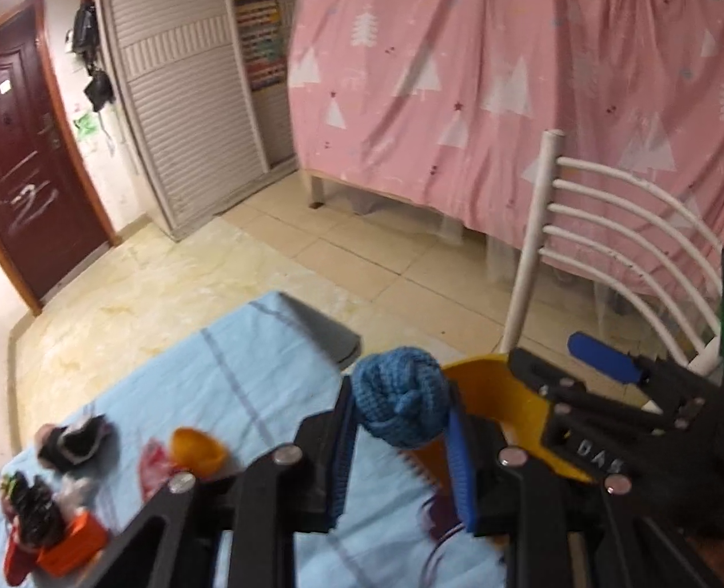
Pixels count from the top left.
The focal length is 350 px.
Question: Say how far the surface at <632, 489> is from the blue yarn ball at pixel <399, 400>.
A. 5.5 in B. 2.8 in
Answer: B

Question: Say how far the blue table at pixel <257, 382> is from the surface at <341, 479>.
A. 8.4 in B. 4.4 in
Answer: A

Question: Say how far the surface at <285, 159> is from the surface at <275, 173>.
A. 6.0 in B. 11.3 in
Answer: A

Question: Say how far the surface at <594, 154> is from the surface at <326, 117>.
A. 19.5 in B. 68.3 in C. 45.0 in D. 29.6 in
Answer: C

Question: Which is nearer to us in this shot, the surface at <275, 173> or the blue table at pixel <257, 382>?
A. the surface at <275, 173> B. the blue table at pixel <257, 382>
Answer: B

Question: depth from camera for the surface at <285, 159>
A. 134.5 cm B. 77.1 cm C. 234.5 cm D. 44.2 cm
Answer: C

